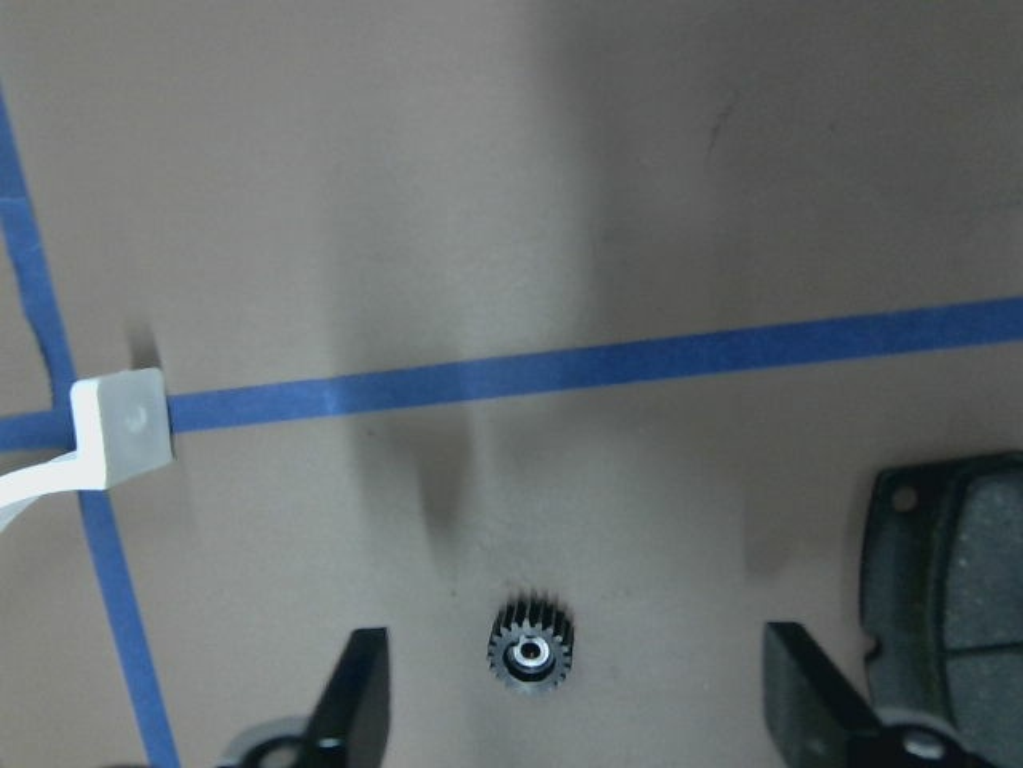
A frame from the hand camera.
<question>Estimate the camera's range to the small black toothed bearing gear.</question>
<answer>Approximately 18.6cm.</answer>
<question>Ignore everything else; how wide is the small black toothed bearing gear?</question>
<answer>Approximately 2.1cm.</answer>
